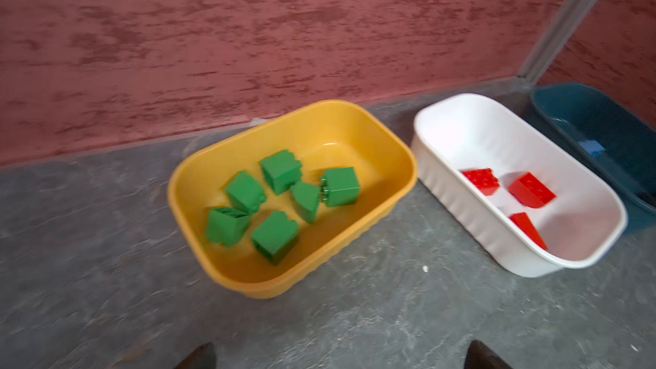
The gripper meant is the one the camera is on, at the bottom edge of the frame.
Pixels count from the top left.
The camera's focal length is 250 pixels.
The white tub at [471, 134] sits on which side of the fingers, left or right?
right
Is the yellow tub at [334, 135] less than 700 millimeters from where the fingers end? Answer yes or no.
yes
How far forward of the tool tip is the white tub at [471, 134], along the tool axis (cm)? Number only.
35.7
